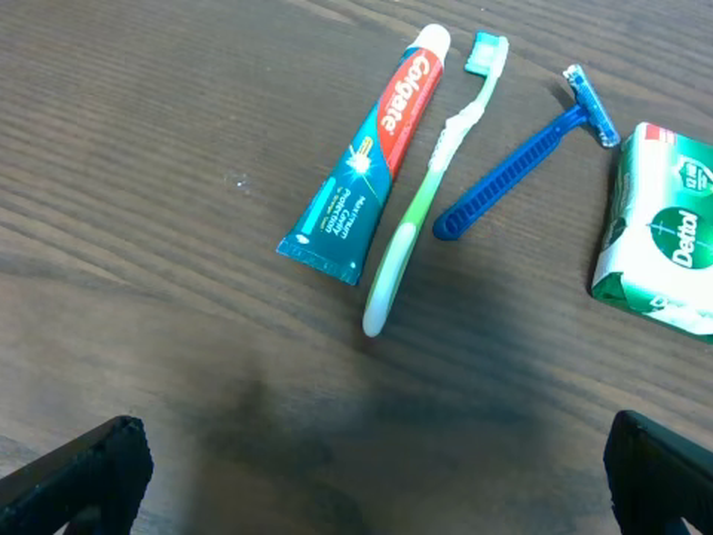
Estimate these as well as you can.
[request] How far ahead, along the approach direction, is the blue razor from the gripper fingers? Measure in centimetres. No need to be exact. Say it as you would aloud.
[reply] eighteen centimetres
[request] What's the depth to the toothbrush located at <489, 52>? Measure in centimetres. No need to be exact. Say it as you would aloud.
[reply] twenty-six centimetres
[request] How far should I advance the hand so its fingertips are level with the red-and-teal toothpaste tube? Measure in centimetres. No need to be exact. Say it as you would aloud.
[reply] eleven centimetres
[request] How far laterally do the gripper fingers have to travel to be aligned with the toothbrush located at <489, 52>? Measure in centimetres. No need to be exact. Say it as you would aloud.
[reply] right seven centimetres
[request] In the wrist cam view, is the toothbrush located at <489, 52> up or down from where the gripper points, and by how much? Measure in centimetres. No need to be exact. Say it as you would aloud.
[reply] up six centimetres
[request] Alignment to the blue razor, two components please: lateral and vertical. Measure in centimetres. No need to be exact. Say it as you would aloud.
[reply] right eleven centimetres, up four centimetres
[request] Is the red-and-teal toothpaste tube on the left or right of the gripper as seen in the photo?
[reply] left
